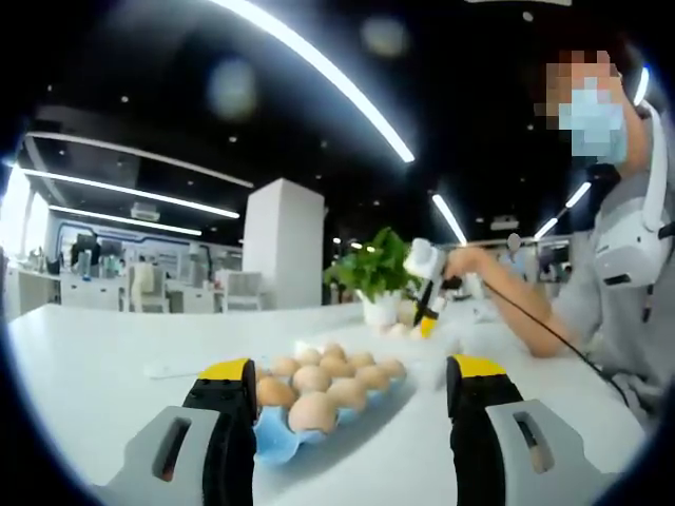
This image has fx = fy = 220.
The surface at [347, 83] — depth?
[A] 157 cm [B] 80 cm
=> A
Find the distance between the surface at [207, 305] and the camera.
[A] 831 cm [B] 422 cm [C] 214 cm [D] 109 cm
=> C
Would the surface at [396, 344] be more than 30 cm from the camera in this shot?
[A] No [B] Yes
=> B
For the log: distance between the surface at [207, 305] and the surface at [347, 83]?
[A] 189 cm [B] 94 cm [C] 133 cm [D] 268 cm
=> D
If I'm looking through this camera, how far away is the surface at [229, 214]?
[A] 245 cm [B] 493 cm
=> B
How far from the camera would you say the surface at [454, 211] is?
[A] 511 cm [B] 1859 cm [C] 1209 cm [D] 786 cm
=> A
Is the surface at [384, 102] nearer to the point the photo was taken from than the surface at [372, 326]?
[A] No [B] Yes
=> A
